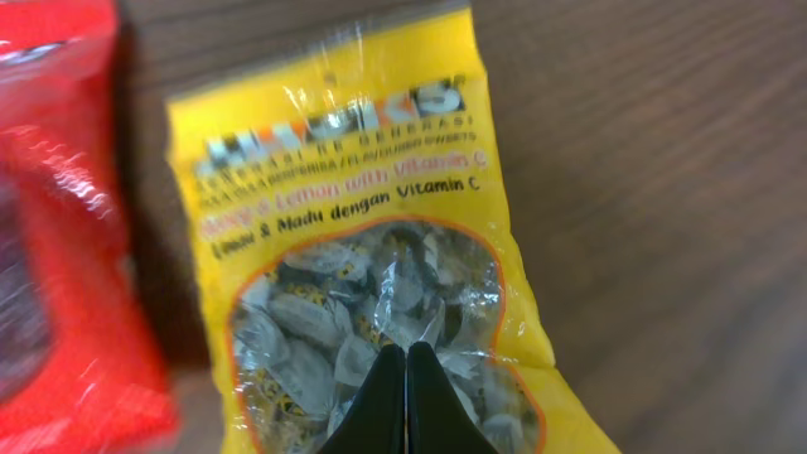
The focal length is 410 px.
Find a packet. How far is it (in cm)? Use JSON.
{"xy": [334, 155], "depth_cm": 13.6}
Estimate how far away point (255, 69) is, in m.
0.164
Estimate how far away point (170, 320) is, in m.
0.139
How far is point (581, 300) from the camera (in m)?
0.144
